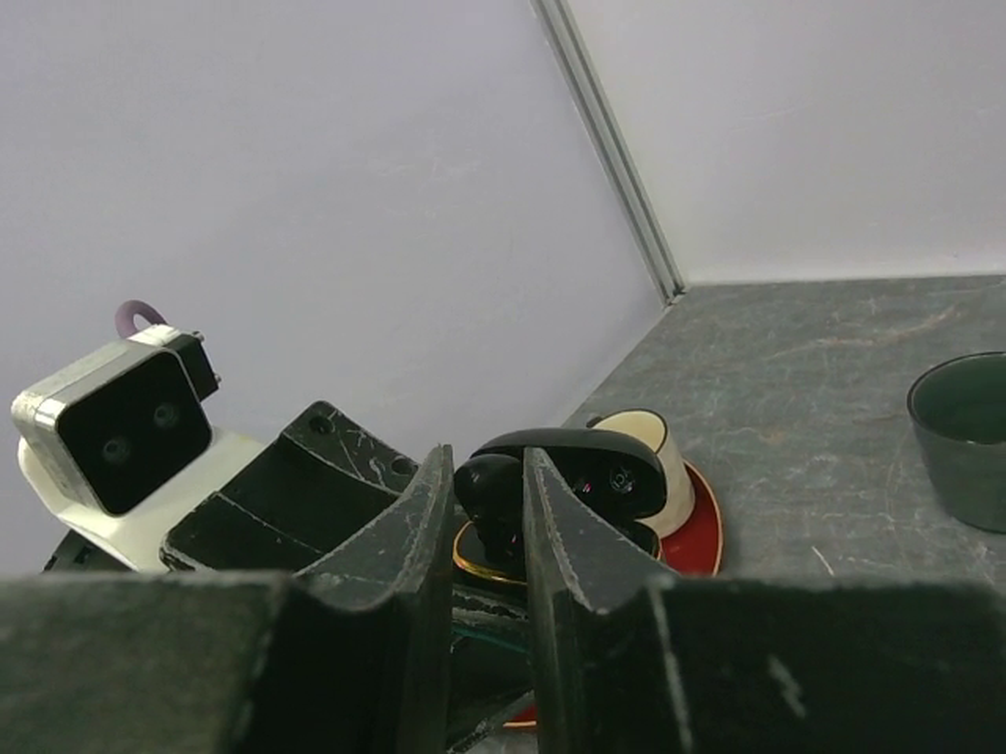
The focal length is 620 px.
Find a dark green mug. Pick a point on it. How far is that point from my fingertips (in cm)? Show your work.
Where the fingertips would meet: at (492, 464), depth: about 14.9 cm
Dark green mug: at (959, 399), depth: about 42.2 cm
Ahead = object depth - fingertip depth = 42.2 - 14.9 = 27.3 cm
Right of the fingertips: about 32.1 cm
Down from the fingertips: about -0.6 cm
Total distance = sqrt(ahead^2 + right^2 + down^2) = sqrt(27.3^2 + 32.1^2 + (-0.6)^2) = 42.1 cm
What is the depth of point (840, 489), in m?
0.49
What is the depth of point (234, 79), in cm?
58.5
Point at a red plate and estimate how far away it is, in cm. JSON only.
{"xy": [693, 550], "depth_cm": 50.4}
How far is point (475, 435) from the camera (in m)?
0.79
